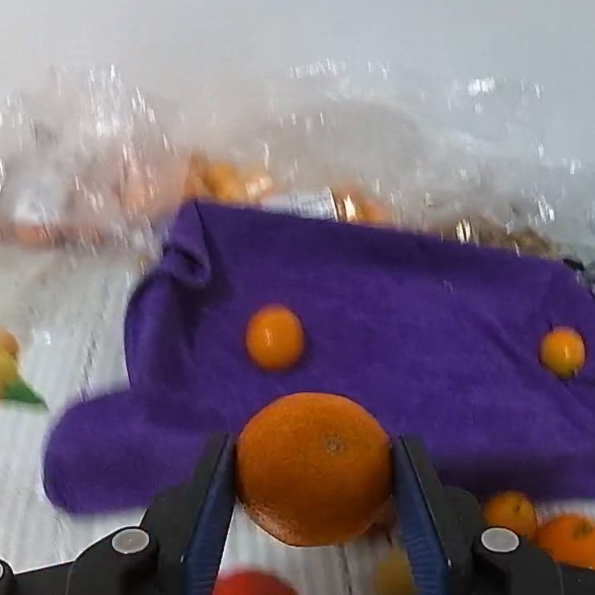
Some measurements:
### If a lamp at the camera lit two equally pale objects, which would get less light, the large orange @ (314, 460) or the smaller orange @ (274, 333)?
The smaller orange.

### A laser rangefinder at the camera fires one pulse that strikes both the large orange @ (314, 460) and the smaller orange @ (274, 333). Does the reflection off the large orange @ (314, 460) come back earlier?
Yes.

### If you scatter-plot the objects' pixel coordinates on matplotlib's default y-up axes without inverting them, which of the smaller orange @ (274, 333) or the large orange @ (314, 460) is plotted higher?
The large orange.

